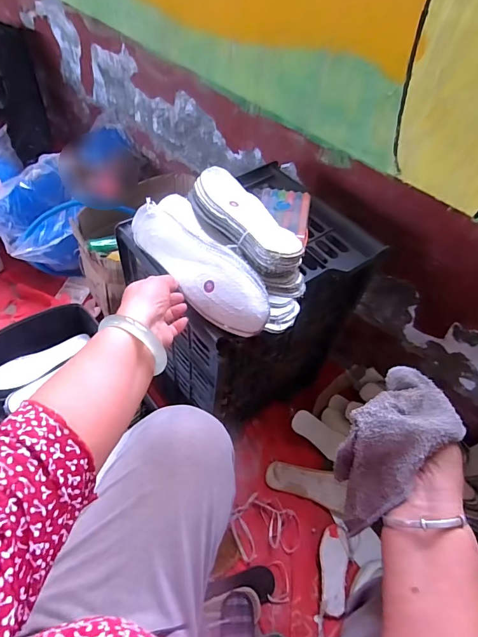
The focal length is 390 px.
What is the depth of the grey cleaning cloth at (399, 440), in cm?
35.7
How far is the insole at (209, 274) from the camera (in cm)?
51.5
